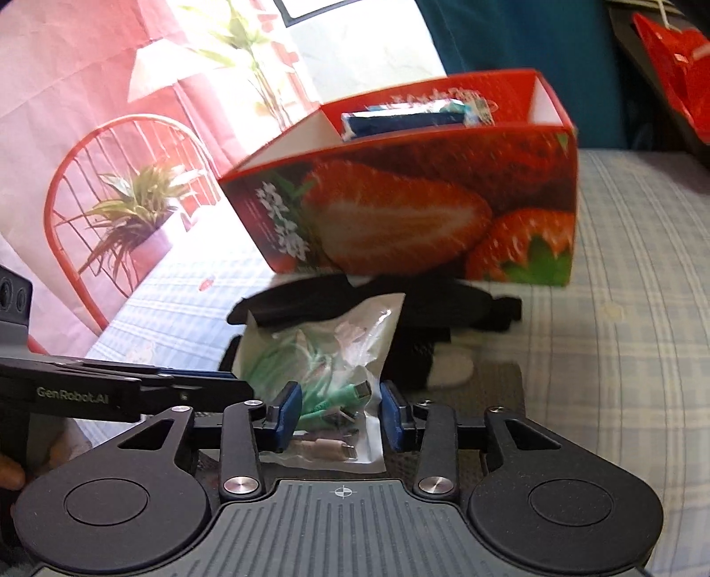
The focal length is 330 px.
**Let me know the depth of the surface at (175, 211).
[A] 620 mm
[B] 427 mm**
[A]

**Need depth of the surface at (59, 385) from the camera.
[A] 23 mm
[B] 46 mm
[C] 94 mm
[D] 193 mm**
[C]

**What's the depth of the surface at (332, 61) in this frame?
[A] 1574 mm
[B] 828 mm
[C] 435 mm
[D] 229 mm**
[A]

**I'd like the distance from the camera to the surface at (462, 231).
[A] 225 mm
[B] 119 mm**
[A]

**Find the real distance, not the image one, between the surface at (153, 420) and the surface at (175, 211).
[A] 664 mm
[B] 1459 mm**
[A]

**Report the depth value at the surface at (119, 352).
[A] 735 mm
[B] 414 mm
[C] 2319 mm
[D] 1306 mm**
[B]

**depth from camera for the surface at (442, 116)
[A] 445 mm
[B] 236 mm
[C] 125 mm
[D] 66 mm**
[B]

